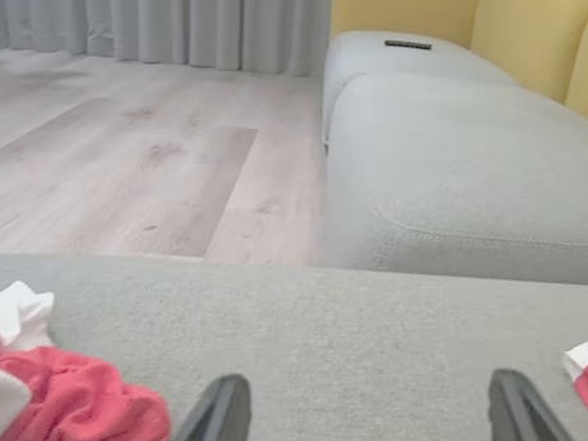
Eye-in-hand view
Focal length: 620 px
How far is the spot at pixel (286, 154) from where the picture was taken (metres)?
2.25 meters
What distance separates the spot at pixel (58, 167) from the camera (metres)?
1.94 meters
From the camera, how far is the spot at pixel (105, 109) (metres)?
2.69 meters
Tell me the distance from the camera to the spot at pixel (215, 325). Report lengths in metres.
0.39 meters
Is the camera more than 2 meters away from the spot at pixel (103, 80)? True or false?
True
